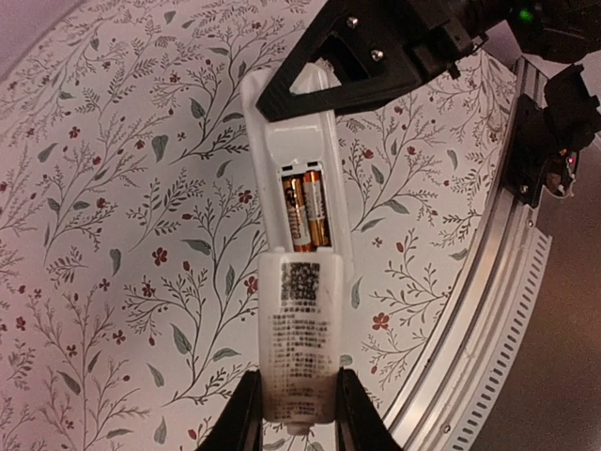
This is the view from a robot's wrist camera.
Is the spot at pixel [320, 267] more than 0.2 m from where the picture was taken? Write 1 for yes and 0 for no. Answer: 0
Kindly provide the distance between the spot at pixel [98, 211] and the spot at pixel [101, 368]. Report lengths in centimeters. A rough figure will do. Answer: 16
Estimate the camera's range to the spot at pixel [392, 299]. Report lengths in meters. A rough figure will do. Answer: 0.31
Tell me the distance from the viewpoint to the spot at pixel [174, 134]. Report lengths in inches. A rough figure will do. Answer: 13
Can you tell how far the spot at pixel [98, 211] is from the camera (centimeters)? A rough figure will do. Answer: 30
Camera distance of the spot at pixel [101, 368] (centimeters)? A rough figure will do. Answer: 26
